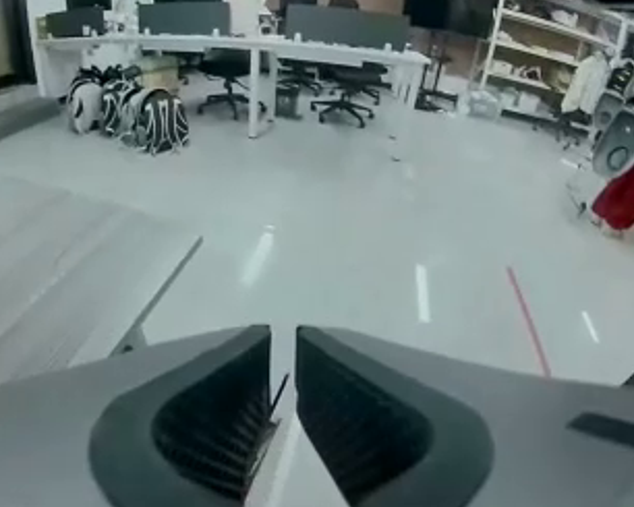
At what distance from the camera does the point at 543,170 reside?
2.622 metres

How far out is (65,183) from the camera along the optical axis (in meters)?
1.518

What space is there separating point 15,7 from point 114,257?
363.1cm

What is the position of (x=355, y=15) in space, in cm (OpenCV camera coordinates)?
(28.9, -150.2, 161.8)

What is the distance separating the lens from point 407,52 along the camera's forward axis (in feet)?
6.145

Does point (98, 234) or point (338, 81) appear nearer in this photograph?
point (98, 234)

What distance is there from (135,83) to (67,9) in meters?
1.328

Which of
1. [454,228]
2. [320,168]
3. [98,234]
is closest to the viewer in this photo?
[98,234]

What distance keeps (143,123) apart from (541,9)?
548.5 cm

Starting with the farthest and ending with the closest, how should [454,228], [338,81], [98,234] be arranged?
[338,81] > [454,228] > [98,234]

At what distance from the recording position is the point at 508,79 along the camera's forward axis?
3.867 metres

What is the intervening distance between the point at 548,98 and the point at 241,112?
457.0 cm

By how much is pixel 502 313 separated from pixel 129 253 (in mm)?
1438

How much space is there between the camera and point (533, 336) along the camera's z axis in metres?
1.211

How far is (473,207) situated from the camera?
1.928 meters

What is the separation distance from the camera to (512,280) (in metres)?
1.450

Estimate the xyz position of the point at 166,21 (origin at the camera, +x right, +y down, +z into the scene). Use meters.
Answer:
(-1.127, -1.724, 1.745)

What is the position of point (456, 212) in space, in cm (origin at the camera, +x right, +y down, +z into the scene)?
(86.9, -23.1, 186.5)

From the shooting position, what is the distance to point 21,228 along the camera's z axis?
0.251 m

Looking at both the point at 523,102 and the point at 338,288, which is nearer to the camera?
the point at 338,288

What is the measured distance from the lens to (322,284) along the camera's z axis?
1301 mm

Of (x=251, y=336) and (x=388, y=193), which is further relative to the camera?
(x=388, y=193)

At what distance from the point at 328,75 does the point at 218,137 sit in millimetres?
1259
